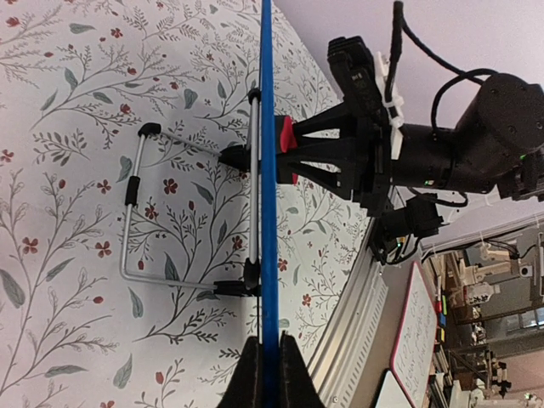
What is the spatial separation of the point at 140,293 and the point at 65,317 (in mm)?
69

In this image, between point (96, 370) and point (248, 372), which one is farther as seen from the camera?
point (96, 370)

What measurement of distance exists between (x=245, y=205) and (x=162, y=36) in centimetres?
24.7

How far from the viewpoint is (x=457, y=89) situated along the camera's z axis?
1.848ft

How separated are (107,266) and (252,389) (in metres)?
0.193

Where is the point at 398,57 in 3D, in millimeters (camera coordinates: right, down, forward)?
(79, -87, 150)

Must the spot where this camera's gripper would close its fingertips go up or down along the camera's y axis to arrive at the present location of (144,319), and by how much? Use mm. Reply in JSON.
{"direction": "down", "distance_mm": 48}

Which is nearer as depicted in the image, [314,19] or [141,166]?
[141,166]

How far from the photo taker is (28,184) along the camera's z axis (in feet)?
0.572

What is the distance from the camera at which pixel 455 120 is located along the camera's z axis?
23.85 inches

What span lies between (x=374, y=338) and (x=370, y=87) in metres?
0.458

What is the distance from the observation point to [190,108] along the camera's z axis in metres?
0.323

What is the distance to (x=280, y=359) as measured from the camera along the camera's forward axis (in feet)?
0.257

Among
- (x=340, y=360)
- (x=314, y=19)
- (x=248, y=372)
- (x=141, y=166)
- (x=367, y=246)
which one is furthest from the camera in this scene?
(x=314, y=19)

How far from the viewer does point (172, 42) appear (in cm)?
33.1

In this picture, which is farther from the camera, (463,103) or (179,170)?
(463,103)

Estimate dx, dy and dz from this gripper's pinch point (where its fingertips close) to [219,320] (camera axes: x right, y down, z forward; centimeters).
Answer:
(-4.9, 6.7, 17.3)

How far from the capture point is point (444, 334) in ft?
2.521

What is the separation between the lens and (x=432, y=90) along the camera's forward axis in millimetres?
594

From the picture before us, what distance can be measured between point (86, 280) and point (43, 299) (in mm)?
39

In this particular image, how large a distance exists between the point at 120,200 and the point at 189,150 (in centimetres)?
10.2

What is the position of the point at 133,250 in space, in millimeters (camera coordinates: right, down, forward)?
(-116, 43, 229)

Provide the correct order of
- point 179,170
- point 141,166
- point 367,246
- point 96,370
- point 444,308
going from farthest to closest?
1. point 444,308
2. point 367,246
3. point 179,170
4. point 141,166
5. point 96,370

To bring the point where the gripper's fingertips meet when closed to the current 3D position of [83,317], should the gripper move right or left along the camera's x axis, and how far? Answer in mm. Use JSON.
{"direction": "left", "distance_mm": 143}

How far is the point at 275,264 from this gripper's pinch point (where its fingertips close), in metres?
0.030

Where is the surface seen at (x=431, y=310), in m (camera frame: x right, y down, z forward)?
(0.489, 0.333, 0.738)

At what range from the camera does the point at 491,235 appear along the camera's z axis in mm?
664
